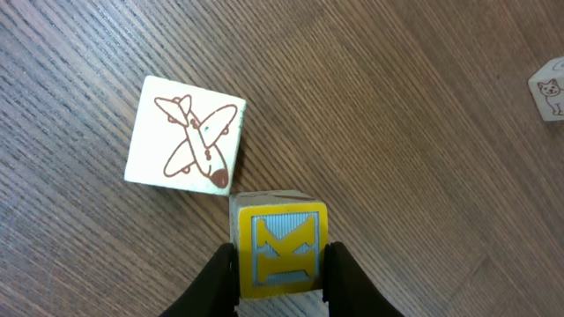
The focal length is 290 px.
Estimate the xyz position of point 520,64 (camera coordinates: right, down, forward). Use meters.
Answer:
(0.147, -0.058, 0.175)

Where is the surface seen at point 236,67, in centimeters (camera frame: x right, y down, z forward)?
(-1.9, -3.8, 11.8)

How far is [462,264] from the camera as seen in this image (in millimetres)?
160

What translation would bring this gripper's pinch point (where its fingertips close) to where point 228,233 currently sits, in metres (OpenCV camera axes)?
(-0.021, -0.003, 0.022)

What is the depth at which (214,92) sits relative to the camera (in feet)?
0.278

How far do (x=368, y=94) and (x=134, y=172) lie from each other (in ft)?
0.355

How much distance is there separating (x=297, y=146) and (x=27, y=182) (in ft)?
0.322

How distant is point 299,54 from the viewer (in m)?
0.127

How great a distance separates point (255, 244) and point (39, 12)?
10.6 cm

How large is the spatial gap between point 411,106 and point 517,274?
0.429 feet

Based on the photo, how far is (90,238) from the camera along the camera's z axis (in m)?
0.101

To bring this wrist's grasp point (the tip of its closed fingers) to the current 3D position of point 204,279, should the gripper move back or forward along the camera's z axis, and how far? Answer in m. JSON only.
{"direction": "back", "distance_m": 0.027}

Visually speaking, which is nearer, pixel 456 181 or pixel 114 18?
pixel 114 18

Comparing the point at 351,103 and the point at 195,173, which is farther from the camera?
the point at 351,103

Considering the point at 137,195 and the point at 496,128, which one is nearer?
the point at 137,195

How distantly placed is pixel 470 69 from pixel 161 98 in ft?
0.544

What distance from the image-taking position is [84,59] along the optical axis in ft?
0.327

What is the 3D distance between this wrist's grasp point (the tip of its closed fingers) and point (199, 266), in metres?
0.038

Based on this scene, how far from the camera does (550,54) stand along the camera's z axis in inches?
7.24

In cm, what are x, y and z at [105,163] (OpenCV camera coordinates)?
(-6.4, 0.2, 10.2)

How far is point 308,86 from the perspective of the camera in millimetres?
128

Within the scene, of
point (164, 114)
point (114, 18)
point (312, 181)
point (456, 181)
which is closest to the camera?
point (164, 114)

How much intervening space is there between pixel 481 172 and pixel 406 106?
6.5 centimetres

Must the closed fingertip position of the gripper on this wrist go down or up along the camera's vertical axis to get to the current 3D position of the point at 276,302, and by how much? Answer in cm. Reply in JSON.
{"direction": "down", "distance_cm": 2.9}

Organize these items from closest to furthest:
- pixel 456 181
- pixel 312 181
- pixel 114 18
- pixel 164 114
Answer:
pixel 164 114 < pixel 114 18 < pixel 312 181 < pixel 456 181

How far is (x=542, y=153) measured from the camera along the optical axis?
18.2cm

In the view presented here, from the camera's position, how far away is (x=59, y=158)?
0.320 ft
